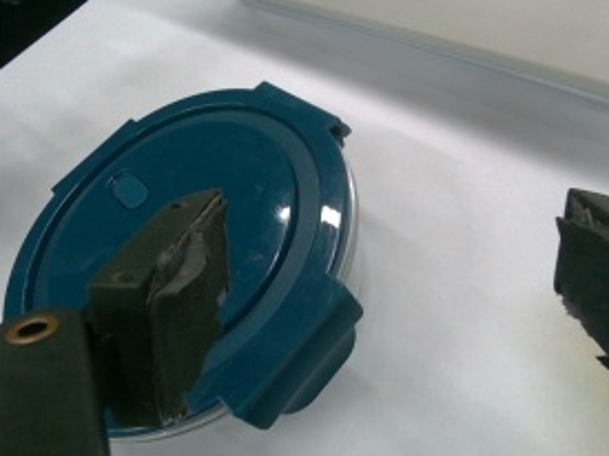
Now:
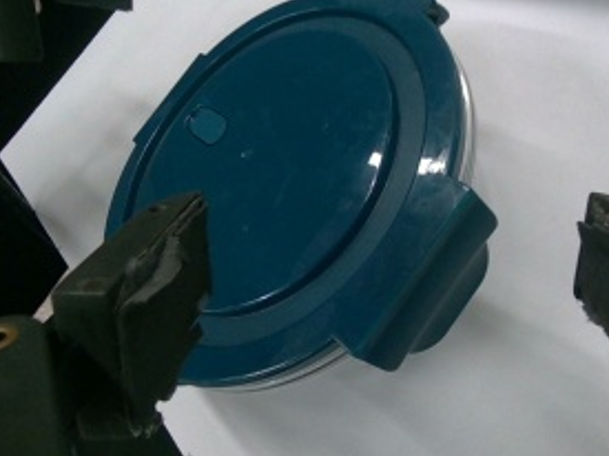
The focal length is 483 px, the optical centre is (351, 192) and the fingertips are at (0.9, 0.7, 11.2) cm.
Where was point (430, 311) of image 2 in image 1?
[302, 381]
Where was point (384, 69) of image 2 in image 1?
[291, 173]
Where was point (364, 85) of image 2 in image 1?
[273, 182]
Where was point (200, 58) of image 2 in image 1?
[130, 123]
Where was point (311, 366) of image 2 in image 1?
[195, 423]
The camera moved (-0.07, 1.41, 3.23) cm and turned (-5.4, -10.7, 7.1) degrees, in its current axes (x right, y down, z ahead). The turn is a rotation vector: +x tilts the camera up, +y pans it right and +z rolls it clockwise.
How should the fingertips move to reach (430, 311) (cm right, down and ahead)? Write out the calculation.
Same point in image 1: (302, 381)
Lens distortion: small
Without the rotation = (302, 381) rotated by (5.4, 10.7, -7.1) degrees = (413, 330)
Disparity in y = 330 − 311 = 19 px
Pixels from centre = 330 − 192 = 138 px
Depth = (focal length × move down − pixels from centre × move ahead) / disparity = (483 × 1.41 − 138 × 3.23) / 19 = (681.03 − 445.74) / 19 = 235.29 / 19 = 12.4 cm
Right of the camera = (x − centre x) × depth / focal length = (430 − 351) × 12.4 / 483 = 2.0 cm
Down from the camera = (y − centre y) × depth / focal length = (311 − 192) × 12.4 / 483 = 3.1 cm
From the fingertips = (right, down, depth) − fingertips = (2.0, 3.1, 12.4) − (0.9, 0.7, 11.2) = (1.1, 2.4, 1.2) cm
Would closing now pinch that exact spot? no
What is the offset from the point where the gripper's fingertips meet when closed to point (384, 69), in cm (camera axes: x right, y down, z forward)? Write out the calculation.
Same point in image 1: (291, 173)
Lens distortion: small
Without the rotation = (291, 173) rotated by (5.4, 10.7, -7.1) degrees = (377, 129)
Disparity in y = 129 − 69 = 60 px
Pixels from centre = 129 − 192 = -63 px
Depth = (focal length × move down − pixels from centre × move ahead) / disparity = (483 × 1.41 − (-63) × 3.23) / 60 = (681.03 − (-203.49)) / 60 = 884.52 / 60 = 14.7 cm
Right of the camera = (x − centre x) × depth / focal length = (384 − 351) × 14.7 / 483 = 1.0 cm
Down from the camera = (y − centre y) × depth / focal length = (69 − 192) × 14.7 / 483 = -3.7 cm
From the fingertips = (right, down, depth) − fingertips = (1.0, -3.7, 14.7) − (0.9, 0.7, 11.2) = (0.1, -4.4, 3.5) cm
Would closing now pinch that exact spot? no
